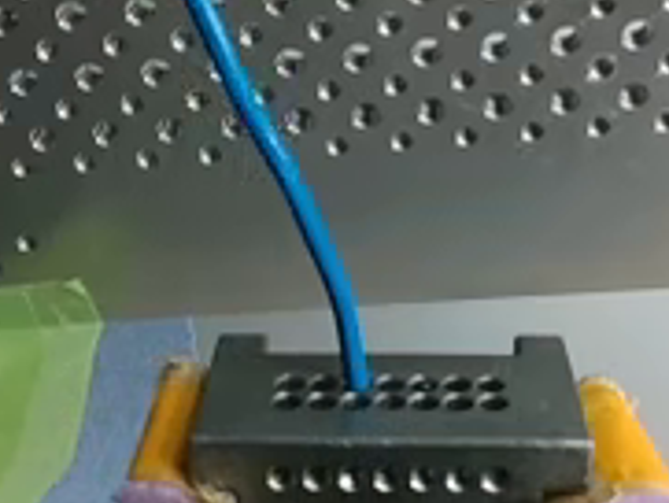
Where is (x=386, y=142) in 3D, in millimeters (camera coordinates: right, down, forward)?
(16, -34, 341)

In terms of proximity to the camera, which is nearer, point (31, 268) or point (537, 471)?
point (537, 471)

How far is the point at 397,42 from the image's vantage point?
0.319 m

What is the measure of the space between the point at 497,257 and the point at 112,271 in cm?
13.0

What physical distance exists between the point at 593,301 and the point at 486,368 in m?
0.356

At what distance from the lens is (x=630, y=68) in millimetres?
319

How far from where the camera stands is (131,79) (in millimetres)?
332

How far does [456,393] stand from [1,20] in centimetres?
24.7

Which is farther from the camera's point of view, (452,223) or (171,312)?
(171,312)

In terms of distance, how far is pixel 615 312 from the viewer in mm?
482

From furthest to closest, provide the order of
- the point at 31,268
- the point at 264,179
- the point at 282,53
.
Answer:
the point at 31,268 > the point at 264,179 > the point at 282,53

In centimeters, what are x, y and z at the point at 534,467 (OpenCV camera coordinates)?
(2.0, 2.2, 11.3)

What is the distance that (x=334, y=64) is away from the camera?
325mm

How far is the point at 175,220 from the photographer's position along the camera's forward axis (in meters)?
0.365

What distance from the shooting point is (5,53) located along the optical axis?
1.079 feet

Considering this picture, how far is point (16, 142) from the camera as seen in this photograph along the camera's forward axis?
0.349 m

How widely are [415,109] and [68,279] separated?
13.6 centimetres
